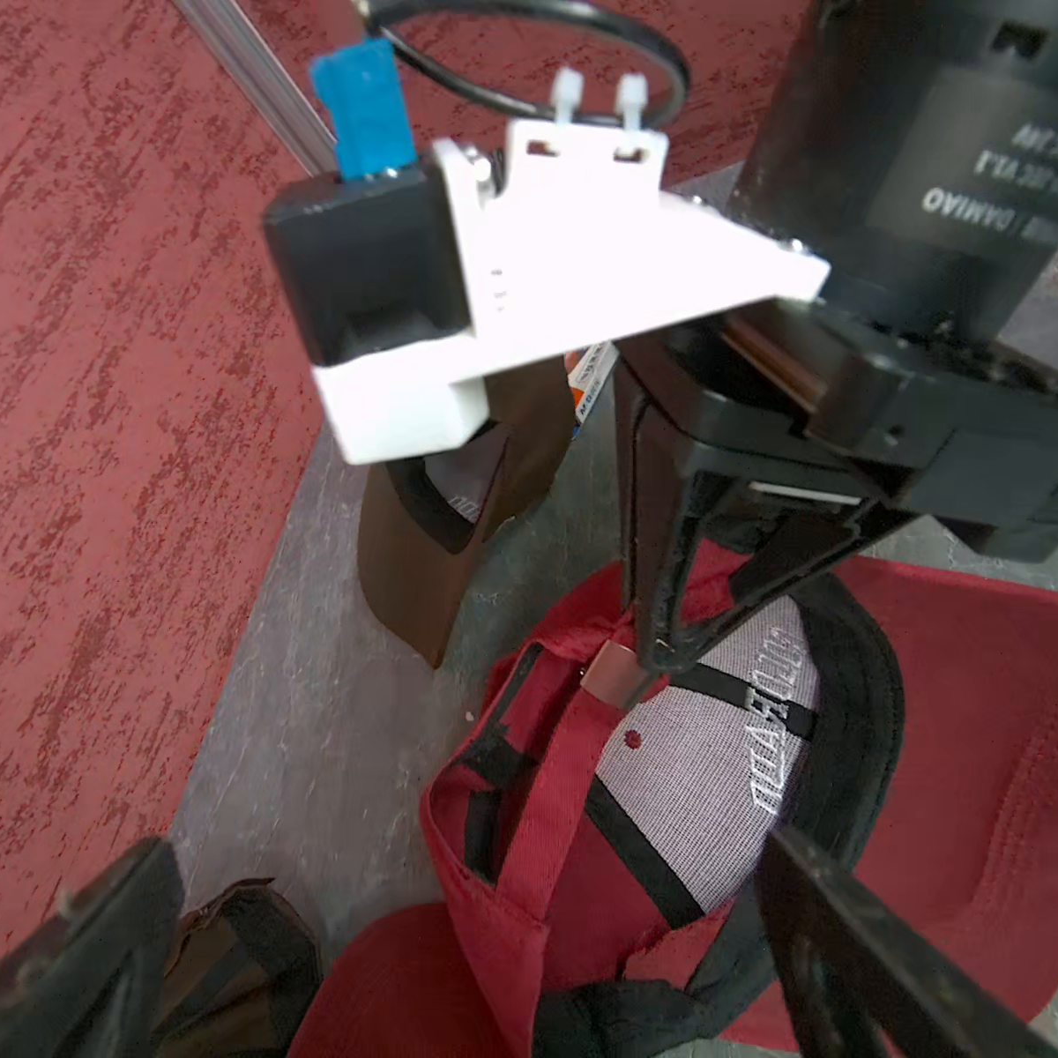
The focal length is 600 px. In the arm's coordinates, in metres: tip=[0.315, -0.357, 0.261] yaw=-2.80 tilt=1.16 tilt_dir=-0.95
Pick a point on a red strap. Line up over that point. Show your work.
Red strap: pixel (559, 791)
Spot straight below the gripper: (734, 919)
Error right in the image ≈ -0.028 m
Error up in the image ≈ 0.031 m
Image right, in the arm's axes = (cos(yaw), sin(yaw)) = (cos(-2.80), sin(-2.80)) = (-0.942, -0.335)
Image up, in the arm's axes = (-sin(yaw), cos(yaw)) = (0.335, -0.942)
Move = error right * image right + error up * image up = -0.028 * (-0.942, -0.335) + 0.031 * (0.335, -0.942) = (0.037, -0.020) m
Target = tip + move = (0.315, -0.357) + (0.037, -0.020) = (0.352, -0.377) m
Distance to move = sqrt(0.037^2 + (-0.020)^2) = 0.042 m
Lined up before moving (within 0.02 m)? 0.042 >= 0.02, so no
